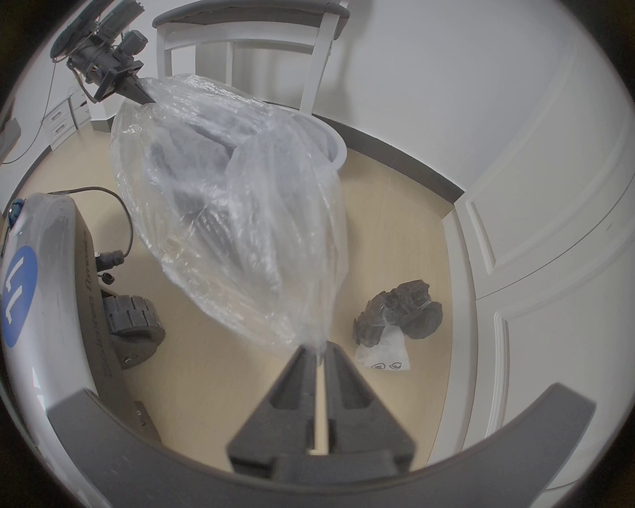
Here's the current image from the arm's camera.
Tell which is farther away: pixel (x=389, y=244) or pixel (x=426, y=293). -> Pixel (x=389, y=244) is deeper.
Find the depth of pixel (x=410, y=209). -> About 57.6 centimetres from the camera.
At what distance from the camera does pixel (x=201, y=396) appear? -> Its depth is about 19.4 centimetres.
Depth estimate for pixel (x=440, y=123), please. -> Its depth is about 48.0 centimetres.
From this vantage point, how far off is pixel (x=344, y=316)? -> Maybe 32.5 centimetres.
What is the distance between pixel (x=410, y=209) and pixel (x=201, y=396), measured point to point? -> The distance is about 76.8 centimetres.
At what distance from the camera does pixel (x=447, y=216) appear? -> 57.5 centimetres, roughly.
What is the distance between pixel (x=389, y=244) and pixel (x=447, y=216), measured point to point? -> It's about 36.2 centimetres.
